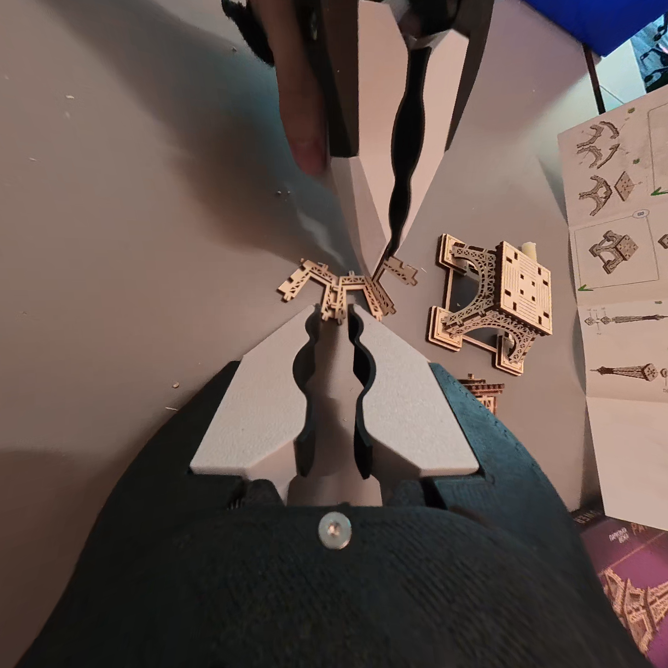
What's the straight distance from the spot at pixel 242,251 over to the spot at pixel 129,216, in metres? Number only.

0.051

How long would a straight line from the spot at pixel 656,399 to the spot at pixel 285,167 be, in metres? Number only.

0.312

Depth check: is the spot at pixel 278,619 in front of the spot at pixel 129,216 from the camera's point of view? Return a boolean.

True

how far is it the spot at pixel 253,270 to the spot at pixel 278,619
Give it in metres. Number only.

0.136

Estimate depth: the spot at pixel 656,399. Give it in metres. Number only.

0.213

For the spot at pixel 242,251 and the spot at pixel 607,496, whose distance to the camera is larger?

spot at pixel 607,496

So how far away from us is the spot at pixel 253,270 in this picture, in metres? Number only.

0.150

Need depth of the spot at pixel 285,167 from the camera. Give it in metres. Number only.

0.171

